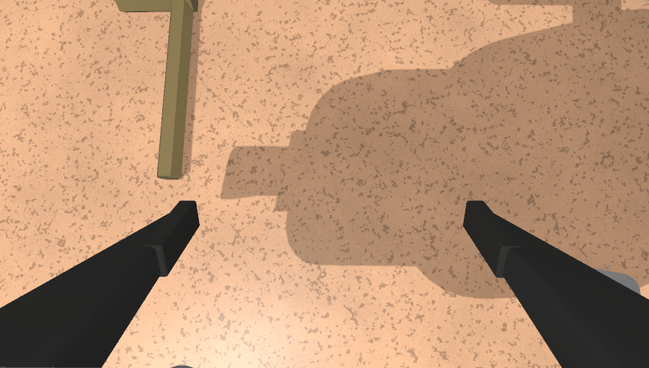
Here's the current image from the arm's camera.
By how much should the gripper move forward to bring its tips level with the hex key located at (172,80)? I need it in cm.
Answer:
About 3.7 centimeters.
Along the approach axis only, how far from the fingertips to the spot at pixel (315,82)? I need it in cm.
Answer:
4.4 centimeters along the approach axis.
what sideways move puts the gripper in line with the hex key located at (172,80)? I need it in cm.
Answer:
Should be 6.1 centimeters left.
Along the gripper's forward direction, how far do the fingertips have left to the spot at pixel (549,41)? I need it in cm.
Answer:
5.3 centimeters more.
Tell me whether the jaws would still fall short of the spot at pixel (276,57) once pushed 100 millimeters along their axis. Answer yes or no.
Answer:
No.
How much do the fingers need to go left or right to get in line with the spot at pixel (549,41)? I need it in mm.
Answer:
88 millimeters right or so.
